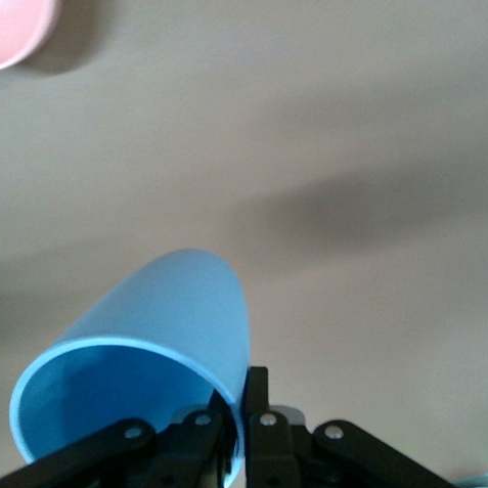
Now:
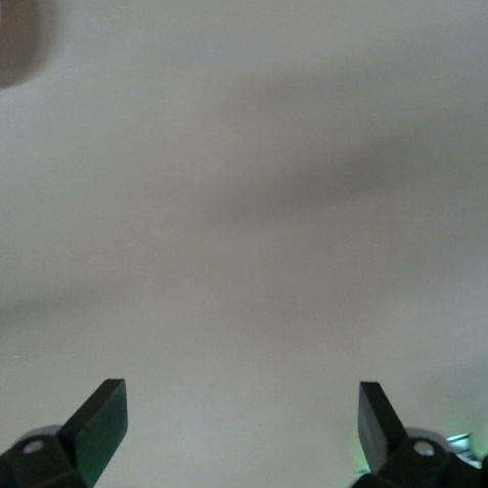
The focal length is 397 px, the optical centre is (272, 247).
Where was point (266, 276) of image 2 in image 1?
[307, 280]
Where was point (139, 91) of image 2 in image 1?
[191, 80]
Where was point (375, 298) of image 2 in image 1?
[422, 311]
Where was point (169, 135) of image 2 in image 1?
[217, 127]
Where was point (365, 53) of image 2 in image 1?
[429, 47]
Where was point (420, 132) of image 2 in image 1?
[484, 134]
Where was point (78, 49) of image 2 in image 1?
[133, 36]
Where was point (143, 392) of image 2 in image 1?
hidden
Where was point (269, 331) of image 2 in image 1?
[306, 339]
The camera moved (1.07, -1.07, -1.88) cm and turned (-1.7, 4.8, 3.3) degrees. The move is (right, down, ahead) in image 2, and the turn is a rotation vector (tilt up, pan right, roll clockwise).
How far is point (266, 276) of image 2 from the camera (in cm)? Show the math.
In image 1: (307, 280)
Lens distortion: small
Without the rotation = (307, 280) rotated by (1.7, -4.8, -3.3) degrees = (275, 267)
Disparity in x = 275 − 266 = 9 px, too small to triangulate
Depth ≈ 44.4 cm
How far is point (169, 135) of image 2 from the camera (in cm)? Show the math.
In image 1: (217, 127)
Lens distortion: small
Without the rotation = (217, 127) rotated by (1.7, -4.8, -3.3) degrees = (175, 116)
Disparity in y = 116 − 135 = -19 px
Pixels from centre = 116 − 247 = -131 px
Depth = (focal length × move down − pixels from centre × move ahead) / disparity = (397 × (-1.07) − (-131) × (-1.88)) / (-19) = (-424.79 − 246.28) / (-19) = -671.07 / (-19) = 35.3 cm
